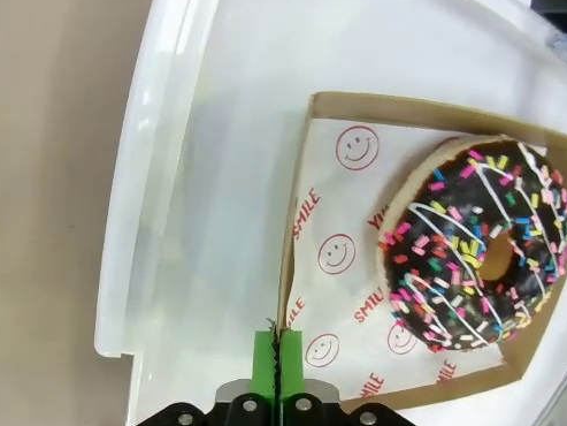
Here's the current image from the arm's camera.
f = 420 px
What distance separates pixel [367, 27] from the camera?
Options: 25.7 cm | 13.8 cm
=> 13.8 cm
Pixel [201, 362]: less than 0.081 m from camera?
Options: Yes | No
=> No
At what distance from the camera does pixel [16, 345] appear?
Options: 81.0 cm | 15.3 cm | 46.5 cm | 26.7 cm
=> 15.3 cm
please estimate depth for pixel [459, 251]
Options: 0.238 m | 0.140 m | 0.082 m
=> 0.140 m
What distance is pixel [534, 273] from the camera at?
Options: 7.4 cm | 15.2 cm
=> 15.2 cm
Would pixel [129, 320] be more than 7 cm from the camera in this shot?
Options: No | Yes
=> Yes
